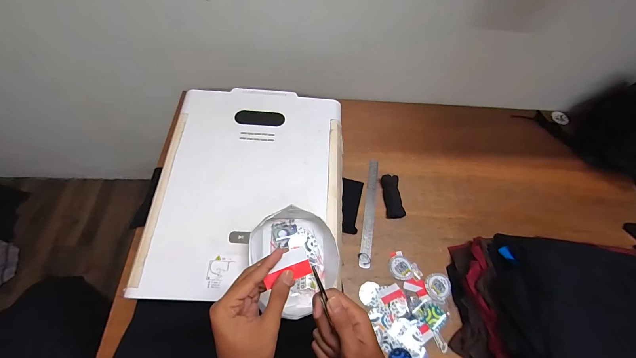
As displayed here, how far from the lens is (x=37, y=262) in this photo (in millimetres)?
1459

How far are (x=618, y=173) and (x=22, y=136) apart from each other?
2.666 meters

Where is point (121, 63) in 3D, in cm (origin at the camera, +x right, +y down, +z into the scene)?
(-115.3, -67.8, 168.4)

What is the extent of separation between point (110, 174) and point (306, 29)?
4.961 feet

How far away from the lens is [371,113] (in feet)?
3.330

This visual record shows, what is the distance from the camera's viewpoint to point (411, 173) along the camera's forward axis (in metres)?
0.869

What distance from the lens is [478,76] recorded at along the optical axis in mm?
1042

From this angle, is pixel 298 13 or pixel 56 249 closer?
pixel 298 13

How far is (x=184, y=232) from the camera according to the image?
0.582 metres

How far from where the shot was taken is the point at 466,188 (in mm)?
845

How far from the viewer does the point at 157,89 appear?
1857mm

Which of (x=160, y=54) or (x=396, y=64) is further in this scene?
(x=160, y=54)

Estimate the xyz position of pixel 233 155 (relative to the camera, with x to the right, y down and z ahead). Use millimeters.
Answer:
(-197, -55, 670)

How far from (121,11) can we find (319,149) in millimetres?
1592

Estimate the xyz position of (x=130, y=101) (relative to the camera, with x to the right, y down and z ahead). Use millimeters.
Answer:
(-1206, -494, 1839)

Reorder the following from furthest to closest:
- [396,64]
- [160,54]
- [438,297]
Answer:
[160,54], [396,64], [438,297]

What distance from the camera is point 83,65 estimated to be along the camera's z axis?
1.605 metres

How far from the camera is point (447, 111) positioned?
0.994 meters

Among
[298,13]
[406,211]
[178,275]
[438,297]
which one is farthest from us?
[298,13]

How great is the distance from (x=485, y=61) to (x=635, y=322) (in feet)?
2.685

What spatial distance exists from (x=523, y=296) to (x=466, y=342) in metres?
0.178

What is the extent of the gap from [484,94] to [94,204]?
200.4cm

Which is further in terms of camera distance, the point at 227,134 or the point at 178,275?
the point at 227,134
